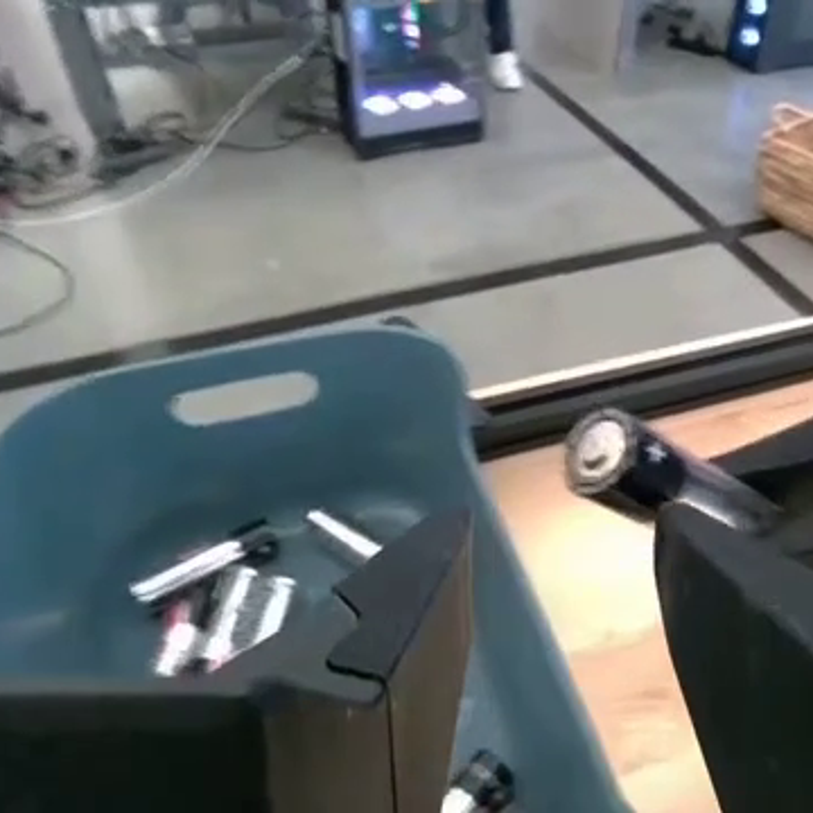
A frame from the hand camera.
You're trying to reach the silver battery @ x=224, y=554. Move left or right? left
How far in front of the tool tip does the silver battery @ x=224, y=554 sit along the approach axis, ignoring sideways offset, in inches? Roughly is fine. 5 in
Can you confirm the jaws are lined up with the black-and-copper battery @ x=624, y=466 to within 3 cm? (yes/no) yes
